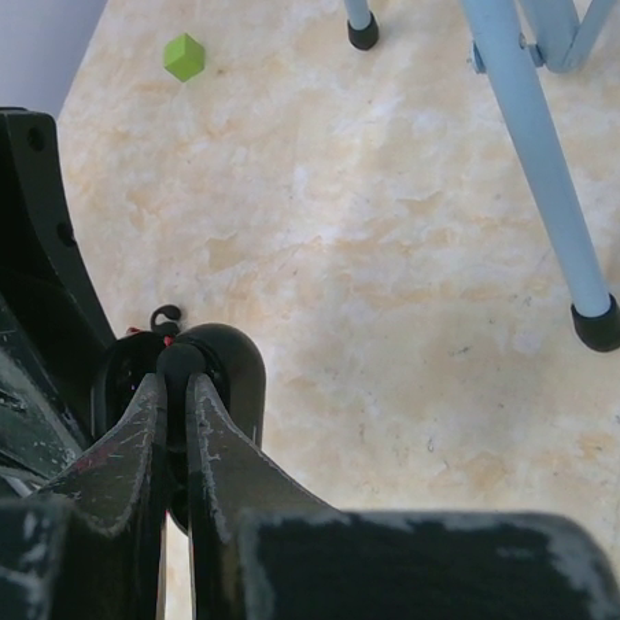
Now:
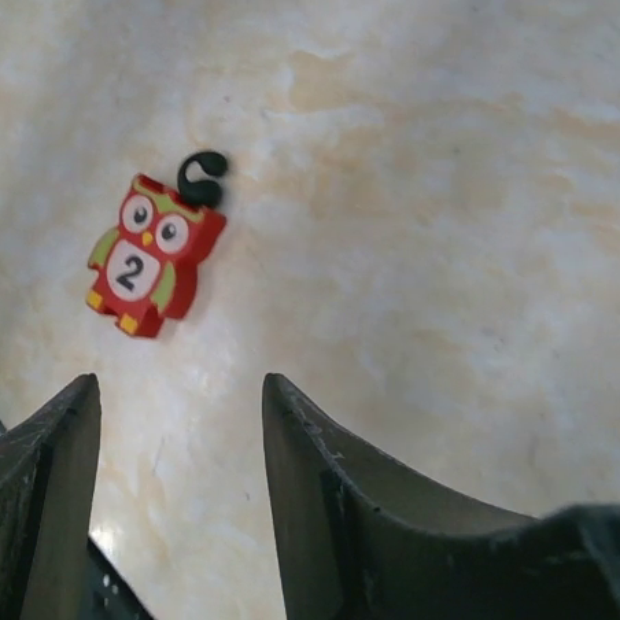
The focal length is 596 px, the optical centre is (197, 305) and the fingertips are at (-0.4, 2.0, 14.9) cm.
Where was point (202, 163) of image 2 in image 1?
[165, 313]
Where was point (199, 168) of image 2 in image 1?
[163, 316]
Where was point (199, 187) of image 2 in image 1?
[163, 327]
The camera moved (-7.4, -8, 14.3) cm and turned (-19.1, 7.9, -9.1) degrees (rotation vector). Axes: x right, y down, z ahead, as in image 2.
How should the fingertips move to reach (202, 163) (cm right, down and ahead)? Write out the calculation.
Same point in image 1: (165, 313)
Lens distortion: small
Without the rotation = (165, 313) rotated by (19.1, -7.9, 9.1) degrees = (93, 94)
Disparity in x = 93 - 202 = -109 px
Pixels from centre = 93 - 197 = -104 px
Depth = (focal length × move right - pixels from centre × move ahead) / disparity = (596 × (-7.4) - (-104) × 14.3) / (-109) = (-4410.4 - (-1487.2)) / (-109) = -2923.2 / (-109) = 26.8 cm
Right of the camera = (x - centre x) × depth / focal length = (202 - 197) × 26.8 / 596 = 0.2 cm
Down from the camera = (y - centre y) × depth / focal length = (163 - 305) × 26.8 / 596 = -6.4 cm
From the fingertips = (right, down, depth) - fingertips = (0.2, -6.4, 26.8) - (-0.4, 2.0, 14.9) = (0.6, -8.4, 11.9) cm
Would closing now pinch that exact spot? no
